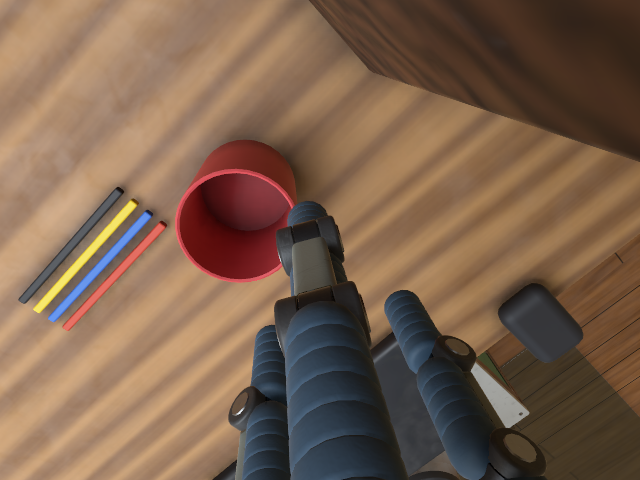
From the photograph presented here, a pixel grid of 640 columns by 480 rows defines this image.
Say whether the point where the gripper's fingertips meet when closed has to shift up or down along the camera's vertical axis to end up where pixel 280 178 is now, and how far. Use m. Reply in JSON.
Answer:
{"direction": "up", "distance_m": 0.072}

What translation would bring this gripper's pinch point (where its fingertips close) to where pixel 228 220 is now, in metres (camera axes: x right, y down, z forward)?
(-0.092, -0.045, 0.248)

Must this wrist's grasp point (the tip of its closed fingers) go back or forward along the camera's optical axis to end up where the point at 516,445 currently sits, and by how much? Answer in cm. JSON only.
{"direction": "back", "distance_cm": 5.7}

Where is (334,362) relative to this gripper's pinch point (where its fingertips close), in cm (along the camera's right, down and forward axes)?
(-0.2, -0.7, -10.4)

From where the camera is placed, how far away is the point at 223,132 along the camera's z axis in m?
0.392

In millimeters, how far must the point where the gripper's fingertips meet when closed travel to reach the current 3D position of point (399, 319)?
27

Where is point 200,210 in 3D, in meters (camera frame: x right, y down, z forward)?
(-0.106, -0.026, 0.393)

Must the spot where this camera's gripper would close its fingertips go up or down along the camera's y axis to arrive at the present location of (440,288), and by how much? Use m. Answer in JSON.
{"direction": "down", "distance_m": 0.026}

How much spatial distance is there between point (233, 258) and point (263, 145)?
4.06 inches

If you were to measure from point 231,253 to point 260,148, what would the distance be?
9.3cm

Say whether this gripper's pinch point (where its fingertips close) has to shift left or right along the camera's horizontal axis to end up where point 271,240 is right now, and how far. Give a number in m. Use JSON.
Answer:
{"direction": "left", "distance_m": 0.048}

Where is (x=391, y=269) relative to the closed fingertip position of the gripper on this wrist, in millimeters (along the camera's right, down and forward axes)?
(70, 5, 290)

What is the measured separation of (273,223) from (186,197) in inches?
4.99

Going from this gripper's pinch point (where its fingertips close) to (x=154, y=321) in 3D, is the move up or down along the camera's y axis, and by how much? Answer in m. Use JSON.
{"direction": "down", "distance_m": 0.059}

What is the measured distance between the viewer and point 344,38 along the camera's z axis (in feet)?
1.165

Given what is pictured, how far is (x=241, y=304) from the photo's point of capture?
466mm

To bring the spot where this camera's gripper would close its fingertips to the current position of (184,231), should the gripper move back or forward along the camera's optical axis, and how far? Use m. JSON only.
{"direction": "forward", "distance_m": 0.160}

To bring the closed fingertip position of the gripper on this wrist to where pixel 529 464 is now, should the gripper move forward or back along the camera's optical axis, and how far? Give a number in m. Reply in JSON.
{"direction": "back", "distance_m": 0.062}

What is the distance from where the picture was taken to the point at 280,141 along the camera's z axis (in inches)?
15.74

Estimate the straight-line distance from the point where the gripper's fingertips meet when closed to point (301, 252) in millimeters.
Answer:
61
